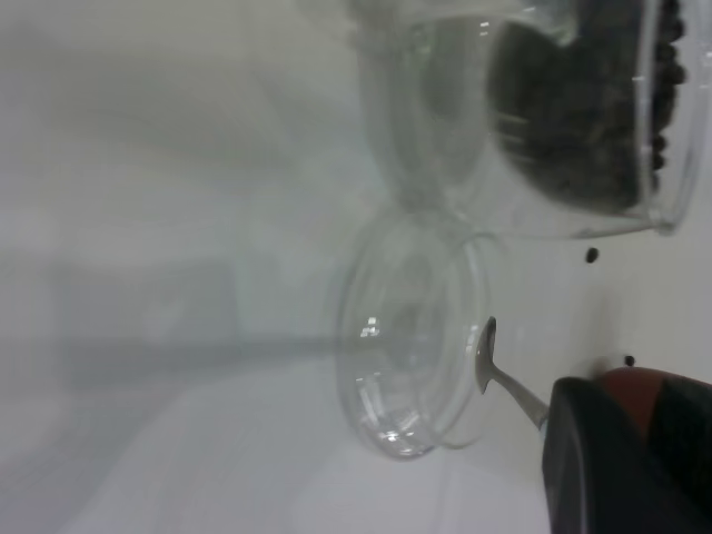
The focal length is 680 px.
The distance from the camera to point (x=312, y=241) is 20.1cm.
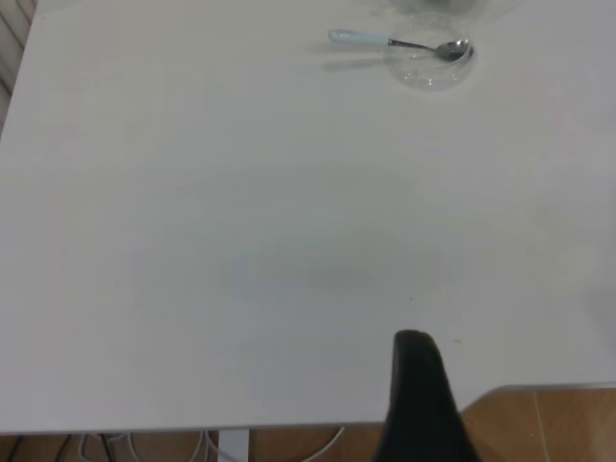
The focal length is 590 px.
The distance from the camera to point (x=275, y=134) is 56.4cm.
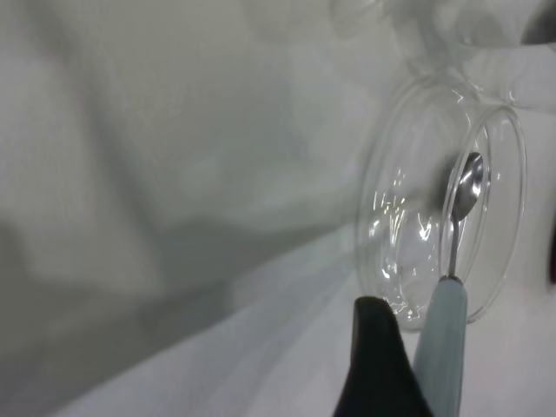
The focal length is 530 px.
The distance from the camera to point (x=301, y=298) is 15.9cm.
